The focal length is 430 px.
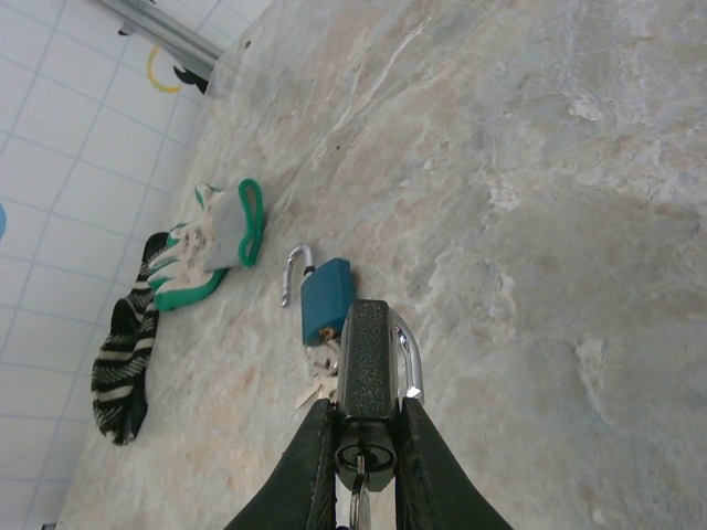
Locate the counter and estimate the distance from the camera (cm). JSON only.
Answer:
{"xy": [574, 221], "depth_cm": 14.4}

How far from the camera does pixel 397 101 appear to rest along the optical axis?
0.819 ft

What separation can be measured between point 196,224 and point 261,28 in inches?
11.38

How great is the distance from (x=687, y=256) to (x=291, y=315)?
201mm

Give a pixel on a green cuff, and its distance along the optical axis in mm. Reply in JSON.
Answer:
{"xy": [259, 226], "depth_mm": 328}

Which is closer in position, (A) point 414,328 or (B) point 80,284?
(A) point 414,328

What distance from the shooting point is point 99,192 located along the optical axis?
2.068 ft

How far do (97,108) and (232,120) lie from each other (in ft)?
0.91

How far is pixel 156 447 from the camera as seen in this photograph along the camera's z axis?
0.37m

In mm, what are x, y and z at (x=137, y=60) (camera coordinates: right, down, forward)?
(-343, -320, 666)

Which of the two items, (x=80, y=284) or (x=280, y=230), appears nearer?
(x=280, y=230)

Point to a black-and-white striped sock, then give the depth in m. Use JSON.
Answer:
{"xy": [125, 366], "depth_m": 0.455}

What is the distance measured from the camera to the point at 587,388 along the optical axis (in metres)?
0.13

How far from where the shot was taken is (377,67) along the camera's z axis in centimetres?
27.9

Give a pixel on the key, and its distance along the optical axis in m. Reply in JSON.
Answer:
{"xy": [359, 500], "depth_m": 0.082}

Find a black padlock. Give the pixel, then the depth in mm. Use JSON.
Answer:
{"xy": [365, 353], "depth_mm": 85}

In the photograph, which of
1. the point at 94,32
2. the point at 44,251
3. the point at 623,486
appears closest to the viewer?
the point at 623,486

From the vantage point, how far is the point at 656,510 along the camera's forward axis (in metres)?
0.10

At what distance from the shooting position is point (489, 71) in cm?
19.8

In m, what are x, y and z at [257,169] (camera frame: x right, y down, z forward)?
(-0.089, -0.086, 0.387)

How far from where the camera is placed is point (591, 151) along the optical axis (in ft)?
0.48

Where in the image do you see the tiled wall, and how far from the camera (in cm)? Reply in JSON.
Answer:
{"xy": [55, 166], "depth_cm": 59.7}
